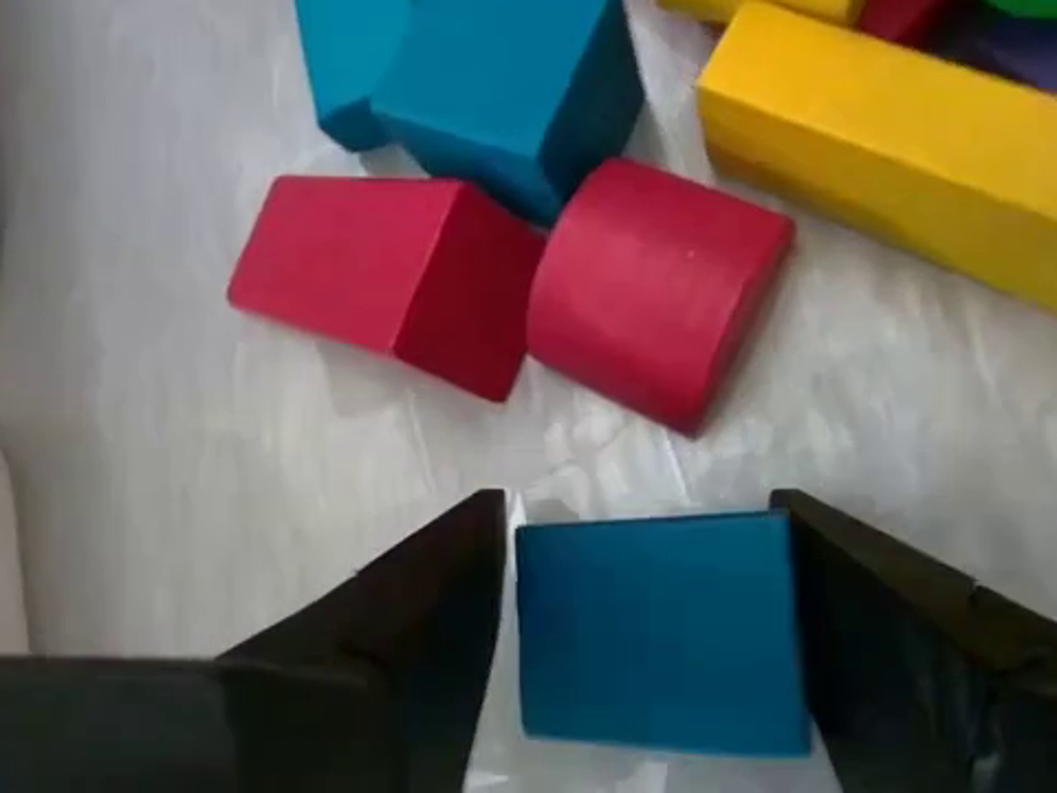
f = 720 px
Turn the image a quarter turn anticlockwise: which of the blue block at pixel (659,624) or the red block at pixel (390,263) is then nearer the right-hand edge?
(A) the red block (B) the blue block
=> B
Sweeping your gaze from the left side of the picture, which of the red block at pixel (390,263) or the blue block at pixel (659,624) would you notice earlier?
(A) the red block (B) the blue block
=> A
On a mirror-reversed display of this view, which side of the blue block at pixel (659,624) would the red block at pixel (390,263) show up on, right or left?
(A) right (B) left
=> A
